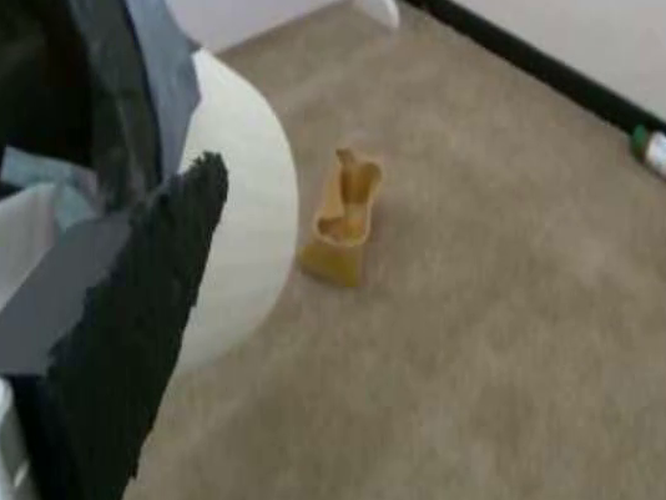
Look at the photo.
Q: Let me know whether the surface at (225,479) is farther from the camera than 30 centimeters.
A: yes
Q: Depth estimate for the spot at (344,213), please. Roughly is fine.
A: 87 centimeters
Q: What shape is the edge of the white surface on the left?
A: The edge of the white surface is curved.
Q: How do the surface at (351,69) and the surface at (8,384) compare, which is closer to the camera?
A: the surface at (8,384)
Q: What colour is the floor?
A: Beige or light brown
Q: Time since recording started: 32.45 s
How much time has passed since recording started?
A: 32.45 s
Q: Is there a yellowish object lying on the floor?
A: Yes, there is a yellowish object on the floor.
